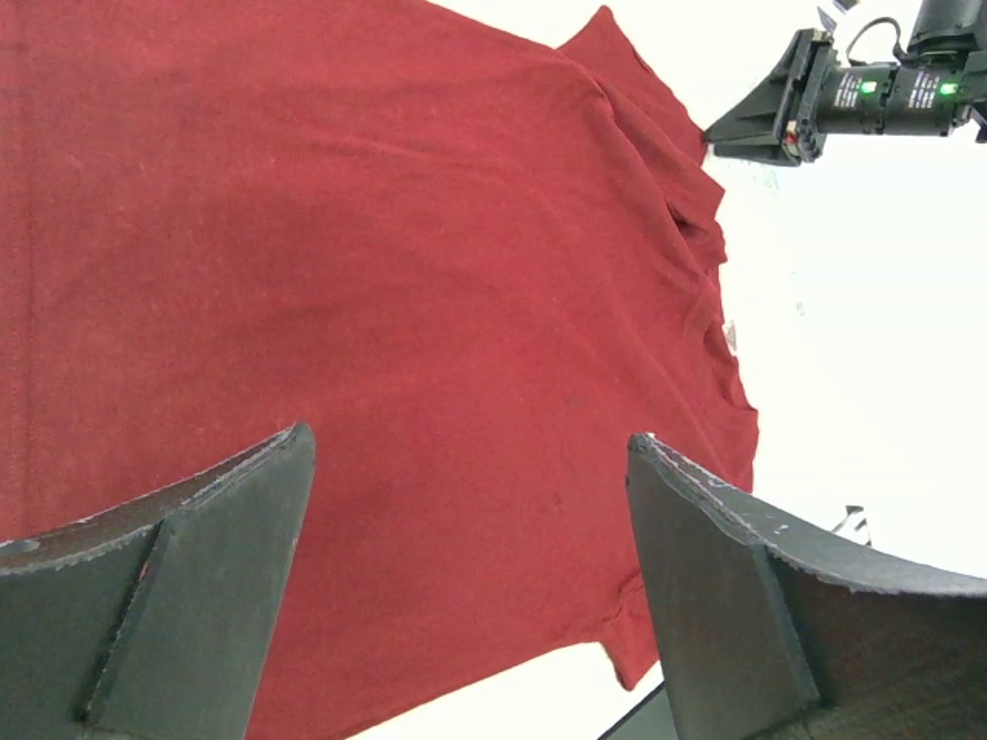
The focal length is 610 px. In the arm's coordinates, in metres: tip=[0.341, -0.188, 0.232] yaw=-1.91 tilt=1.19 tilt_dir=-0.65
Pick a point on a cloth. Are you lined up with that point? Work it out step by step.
Cloth: pixel (386, 278)
Going straight down, the gripper lands at: (232, 467)
Offset right in the picture ≈ 0.082 m
Offset up in the picture ≈ 0.123 m
Picture right, in the arm's axes = (cos(yaw), sin(yaw)) = (cos(-1.91), sin(-1.91)) = (-0.333, -0.943)
Picture up, in the arm's axes = (-sin(yaw), cos(yaw)) = (0.943, -0.333)
Move = offset right × picture right + offset up × picture up = 0.082 × (-0.333, -0.943) + 0.123 × (0.943, -0.333) = (0.089, -0.118) m
Goal = tip + move = (0.341, -0.188) + (0.089, -0.118) = (0.430, -0.306) m
Distance to move = √(0.089² + (-0.118)²) = 0.148 m
Lined up (within 0.02 m)? 0.148 ≥ 0.02, so no
